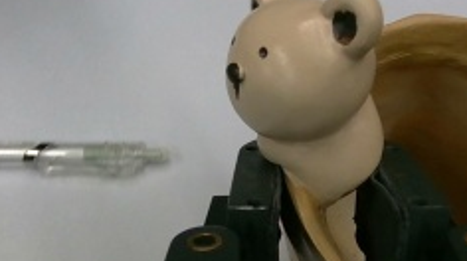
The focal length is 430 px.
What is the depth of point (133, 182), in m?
0.199
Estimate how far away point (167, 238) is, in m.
0.184
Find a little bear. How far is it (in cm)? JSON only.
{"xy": [301, 56], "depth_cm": 7.2}
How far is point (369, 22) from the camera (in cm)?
6.8
